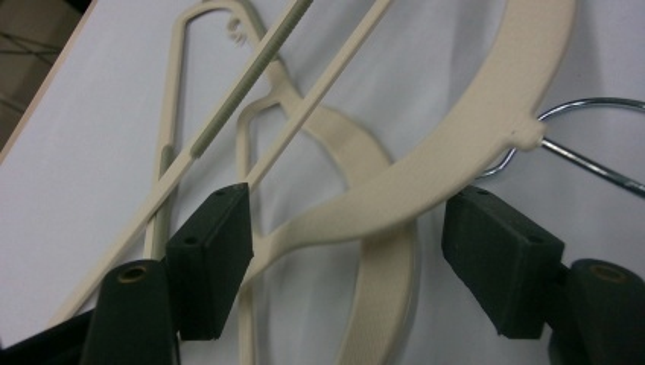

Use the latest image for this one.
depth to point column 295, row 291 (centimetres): 13
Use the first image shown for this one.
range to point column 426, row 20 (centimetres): 16
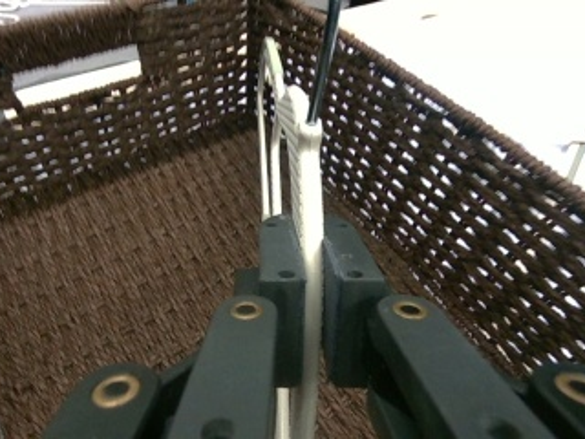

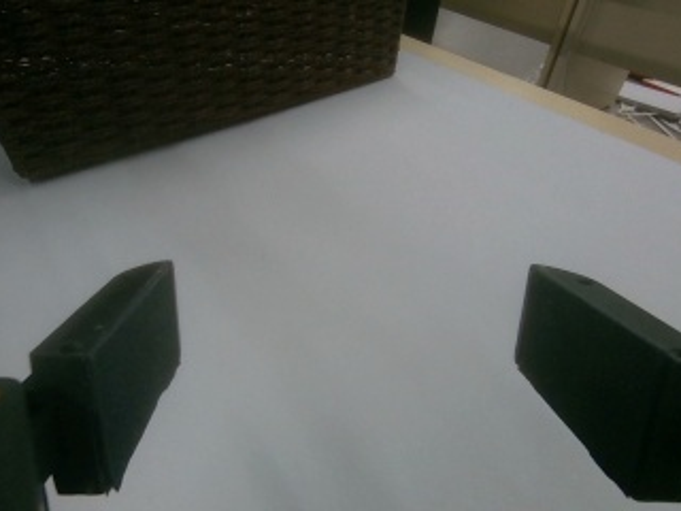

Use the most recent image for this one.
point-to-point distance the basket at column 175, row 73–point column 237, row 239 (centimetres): 15
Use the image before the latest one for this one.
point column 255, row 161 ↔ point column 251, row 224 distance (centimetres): 6
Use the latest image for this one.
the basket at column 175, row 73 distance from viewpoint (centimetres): 34
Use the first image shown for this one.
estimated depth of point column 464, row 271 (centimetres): 8
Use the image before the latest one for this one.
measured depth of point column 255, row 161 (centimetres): 32
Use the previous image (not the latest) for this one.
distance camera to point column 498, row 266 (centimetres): 21
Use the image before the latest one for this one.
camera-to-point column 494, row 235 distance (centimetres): 20
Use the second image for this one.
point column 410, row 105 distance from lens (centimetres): 21
